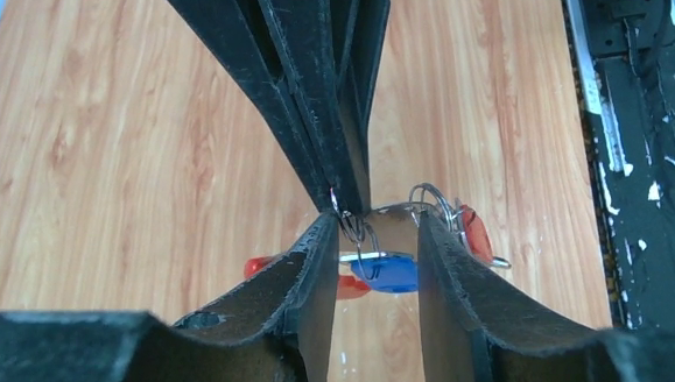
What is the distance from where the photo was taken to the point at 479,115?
0.45 meters

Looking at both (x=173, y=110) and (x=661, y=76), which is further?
(x=173, y=110)

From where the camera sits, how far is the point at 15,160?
614mm

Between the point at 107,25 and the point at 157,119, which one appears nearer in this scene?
the point at 157,119

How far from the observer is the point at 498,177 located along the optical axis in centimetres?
42.5

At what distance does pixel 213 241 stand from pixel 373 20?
0.37 meters

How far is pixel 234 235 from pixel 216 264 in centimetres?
3.2

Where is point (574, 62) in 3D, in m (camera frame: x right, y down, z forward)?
(0.218, -0.118, 0.440)

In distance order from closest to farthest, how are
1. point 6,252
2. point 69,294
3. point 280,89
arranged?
point 280,89
point 69,294
point 6,252

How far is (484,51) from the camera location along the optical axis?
463 mm

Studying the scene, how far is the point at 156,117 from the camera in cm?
56.6

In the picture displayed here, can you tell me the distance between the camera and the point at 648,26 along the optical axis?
40.8 centimetres

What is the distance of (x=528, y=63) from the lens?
0.45 metres

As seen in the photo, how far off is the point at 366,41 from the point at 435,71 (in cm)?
32.8

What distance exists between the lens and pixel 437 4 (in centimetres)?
49.4

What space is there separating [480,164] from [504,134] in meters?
0.04

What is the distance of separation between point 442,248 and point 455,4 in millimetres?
437

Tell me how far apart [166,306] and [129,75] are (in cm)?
27.6

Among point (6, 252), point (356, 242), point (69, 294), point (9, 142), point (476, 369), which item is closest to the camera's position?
point (476, 369)

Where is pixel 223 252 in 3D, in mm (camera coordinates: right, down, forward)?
(-106, 57, 490)

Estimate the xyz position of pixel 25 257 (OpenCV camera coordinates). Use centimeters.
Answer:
(-32.8, 7.0, 56.5)

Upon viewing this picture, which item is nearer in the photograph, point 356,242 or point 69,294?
point 356,242

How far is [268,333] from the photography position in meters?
0.07
